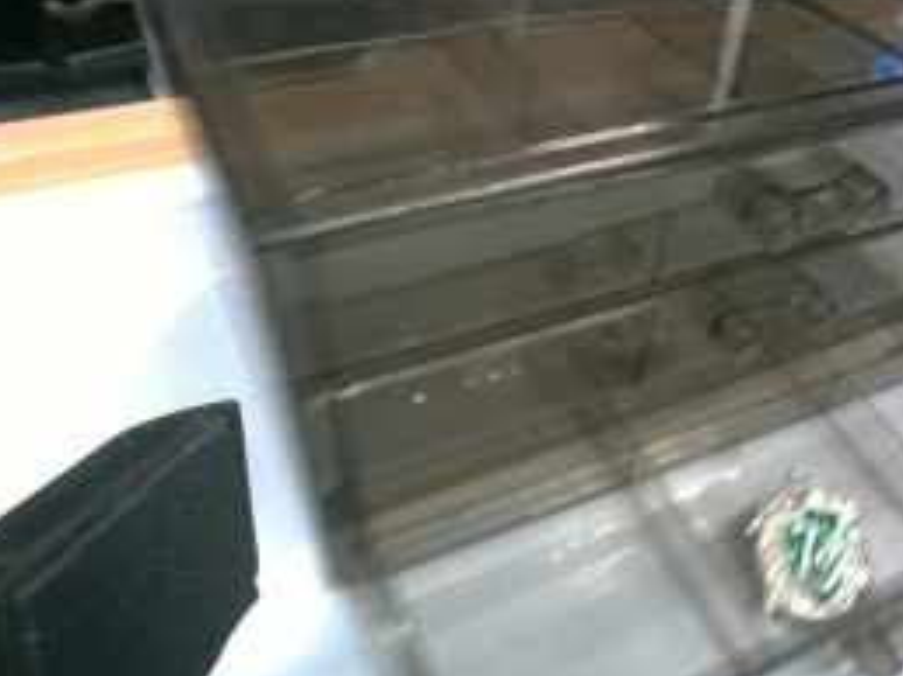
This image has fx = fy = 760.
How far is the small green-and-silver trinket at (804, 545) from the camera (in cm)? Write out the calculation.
Actual size ≈ 3.1 cm
Edges: (755, 557), (864, 531)
Size in the image = √((864 − 755)² + (557 − 531)²) = 112 px
Distance from the camera = focal length × actual size ÷ size in the image = 760 × 3.1 ÷ 112 = 21.0 cm
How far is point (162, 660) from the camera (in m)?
0.071
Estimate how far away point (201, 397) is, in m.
0.225
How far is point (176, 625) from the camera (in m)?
0.073
